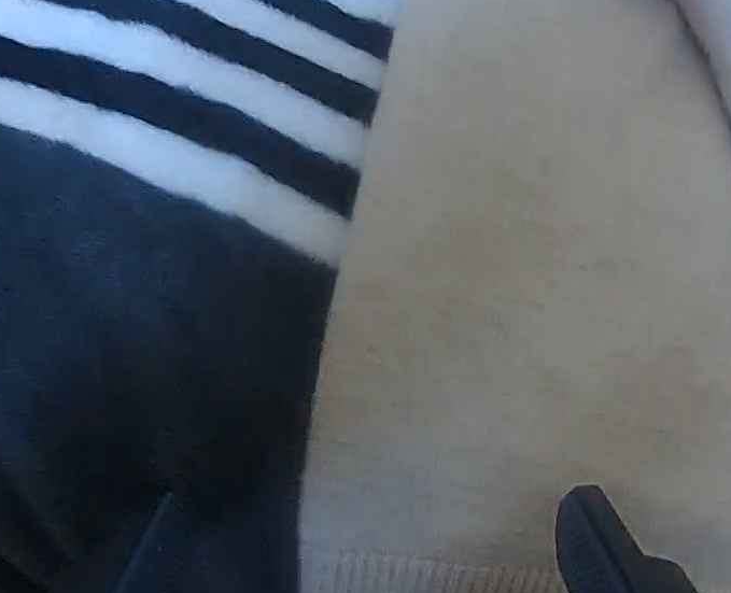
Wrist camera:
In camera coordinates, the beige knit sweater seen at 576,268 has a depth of 15cm.
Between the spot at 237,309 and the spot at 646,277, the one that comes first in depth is the spot at 237,309.
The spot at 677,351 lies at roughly 14cm from the camera.
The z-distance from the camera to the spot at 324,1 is 16cm.
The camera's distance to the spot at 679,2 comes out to 18cm.
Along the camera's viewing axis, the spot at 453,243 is 14cm out.
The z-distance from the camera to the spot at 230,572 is 12cm.
